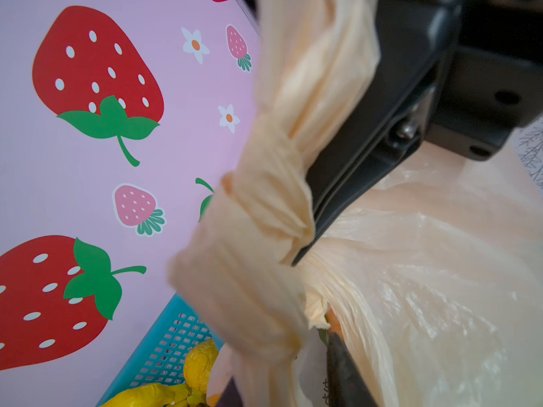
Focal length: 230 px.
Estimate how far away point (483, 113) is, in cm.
8.0
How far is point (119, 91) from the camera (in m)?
0.390
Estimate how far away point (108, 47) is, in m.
0.378
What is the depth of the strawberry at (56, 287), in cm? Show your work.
Physical size ≈ 17.0 cm
Opposite edges: (47, 236), (69, 353)
Apparent size = √((69 - 47)² + (353 - 236)²) = 119 px
Distance = focal length × physical size / apparent size = 230 × 17.0 / 119 = 32.9 cm
